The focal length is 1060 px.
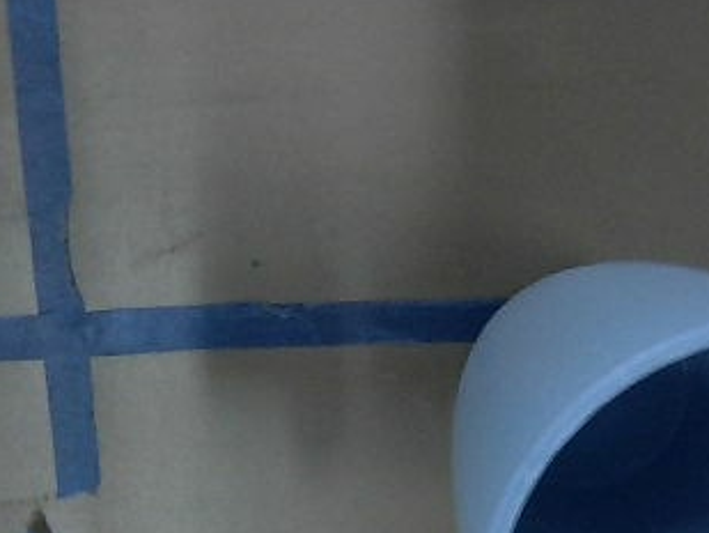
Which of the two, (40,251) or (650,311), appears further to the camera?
(40,251)

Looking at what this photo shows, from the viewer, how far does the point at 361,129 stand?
0.221 meters

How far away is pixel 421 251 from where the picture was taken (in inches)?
8.91

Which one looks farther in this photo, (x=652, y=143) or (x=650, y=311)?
(x=652, y=143)

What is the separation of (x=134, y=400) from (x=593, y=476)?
0.337 feet

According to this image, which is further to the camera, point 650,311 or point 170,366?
point 170,366

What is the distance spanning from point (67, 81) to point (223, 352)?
0.209 ft

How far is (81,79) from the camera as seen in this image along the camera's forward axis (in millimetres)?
217

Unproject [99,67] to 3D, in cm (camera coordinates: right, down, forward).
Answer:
(-5.1, -3.9, 21.7)

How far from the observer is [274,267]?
226 millimetres

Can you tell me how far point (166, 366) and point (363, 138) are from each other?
0.064 m

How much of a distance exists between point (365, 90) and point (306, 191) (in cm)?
2.4

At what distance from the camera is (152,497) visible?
0.768 ft

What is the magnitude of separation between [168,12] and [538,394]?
117 mm

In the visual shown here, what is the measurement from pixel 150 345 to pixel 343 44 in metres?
0.075

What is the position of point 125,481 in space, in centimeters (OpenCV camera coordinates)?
(-5.1, 4.8, 23.3)

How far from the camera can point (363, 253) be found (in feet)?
0.741

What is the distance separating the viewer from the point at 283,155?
0.727 ft

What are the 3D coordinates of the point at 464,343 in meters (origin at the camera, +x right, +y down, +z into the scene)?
(0.024, 0.017, 0.230)

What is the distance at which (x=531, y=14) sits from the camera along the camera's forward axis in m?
0.219

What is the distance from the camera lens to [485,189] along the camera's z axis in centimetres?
22.5
